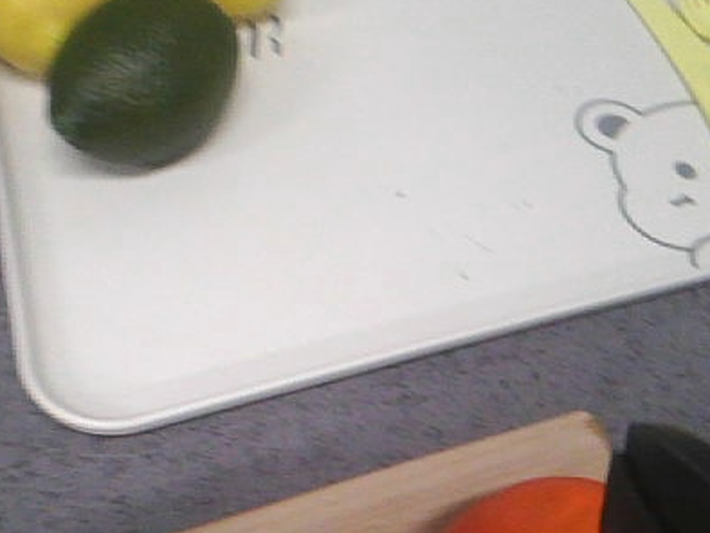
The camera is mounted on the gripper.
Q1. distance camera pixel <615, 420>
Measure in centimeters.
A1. 32.8 centimeters from the camera.

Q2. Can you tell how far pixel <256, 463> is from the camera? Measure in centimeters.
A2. Roughly 29.9 centimeters from the viewpoint.

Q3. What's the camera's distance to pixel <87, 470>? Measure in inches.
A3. 11.4 inches from the camera.

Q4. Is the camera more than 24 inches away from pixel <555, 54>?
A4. no

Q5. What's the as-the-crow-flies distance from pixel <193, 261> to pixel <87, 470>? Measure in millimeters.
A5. Around 93 millimeters.

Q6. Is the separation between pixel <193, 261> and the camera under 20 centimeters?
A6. no

